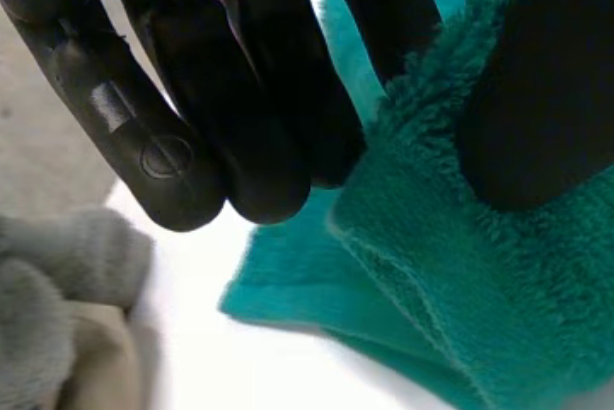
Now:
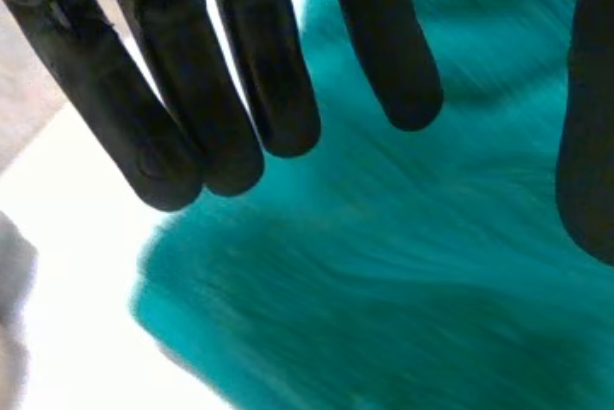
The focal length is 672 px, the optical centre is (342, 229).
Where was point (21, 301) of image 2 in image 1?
[144, 289]
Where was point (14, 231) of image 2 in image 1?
[127, 226]
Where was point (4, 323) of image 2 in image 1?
[128, 310]
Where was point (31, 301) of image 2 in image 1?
[152, 286]
